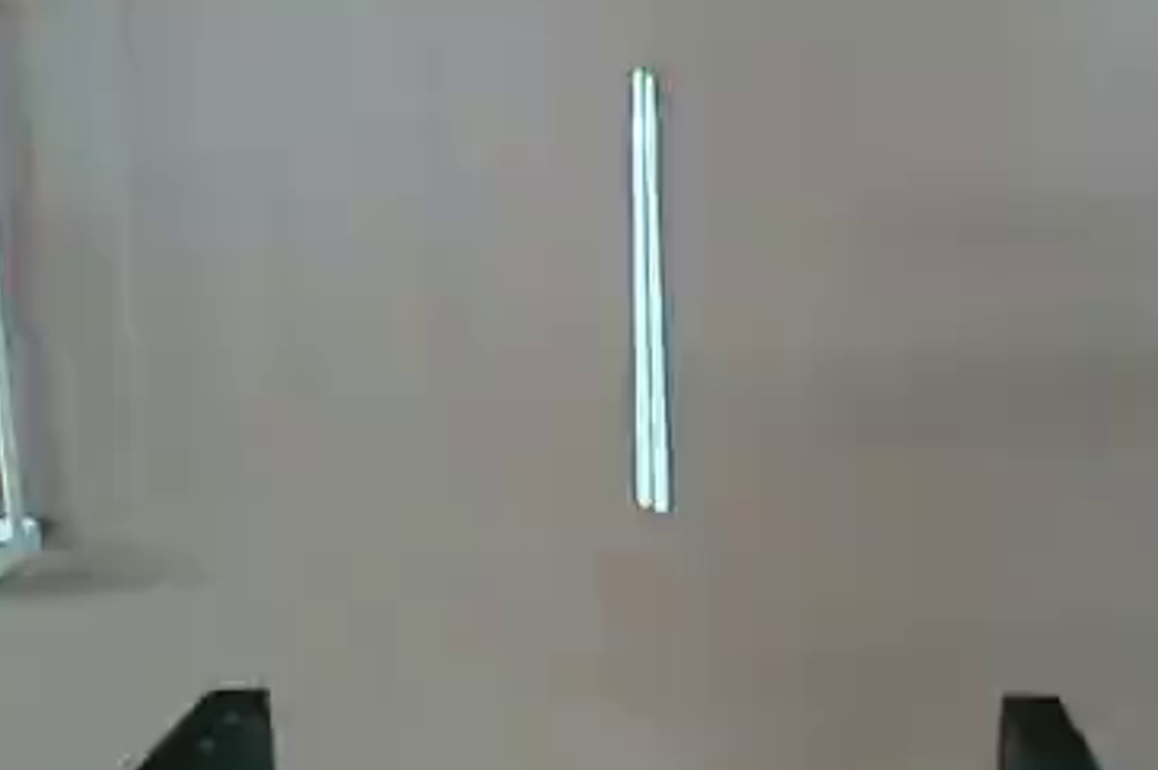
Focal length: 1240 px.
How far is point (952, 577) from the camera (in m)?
0.668
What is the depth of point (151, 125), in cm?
62.4
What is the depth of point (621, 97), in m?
0.628
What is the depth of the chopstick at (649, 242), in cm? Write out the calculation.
True size ≈ 23.1 cm
Opposite edges: (647, 68), (653, 510)
Size in the image = √((653 - 647)² + (510 - 68)²) = 442 px
Distance = focal length · true size / size in the image = 1240 · 23.1 / 442 = 64.8 cm
